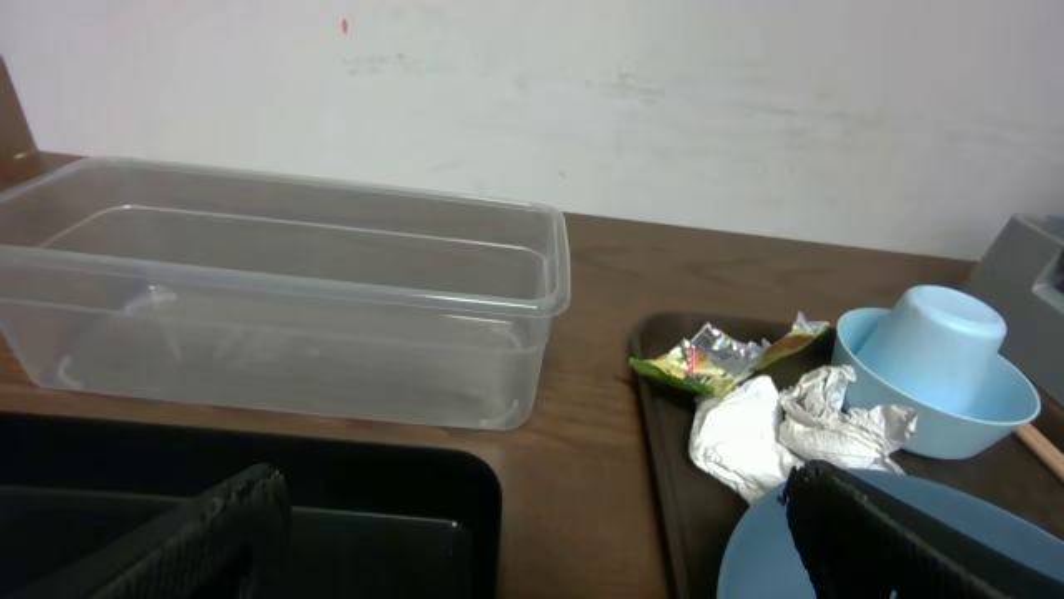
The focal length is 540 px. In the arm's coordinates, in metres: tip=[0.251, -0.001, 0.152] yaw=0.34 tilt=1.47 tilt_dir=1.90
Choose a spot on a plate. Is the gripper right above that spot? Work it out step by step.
Plate: pixel (765, 558)
Spot straight below the gripper: below the image
Error right in the image ≈ 0.123 m
Error up in the image ≈ 0.081 m
Image right, in the arm's axes = (cos(yaw), sin(yaw)) = (cos(0.34), sin(0.34)) = (0.943, 0.333)
Image up, in the arm's axes = (-sin(yaw), cos(yaw)) = (-0.333, 0.943)
Move = error right * image right + error up * image up = 0.123 * (0.943, 0.333) + 0.081 * (-0.333, 0.943) = (0.089, 0.117) m
New position = tip + move = (0.251, -0.001) + (0.089, 0.117) = (0.340, 0.116) m
Length of the move = sqrt(0.089^2 + 0.117^2) = 0.147 m
Lined up (within 0.02 m)? 0.147 >= 0.02, so no
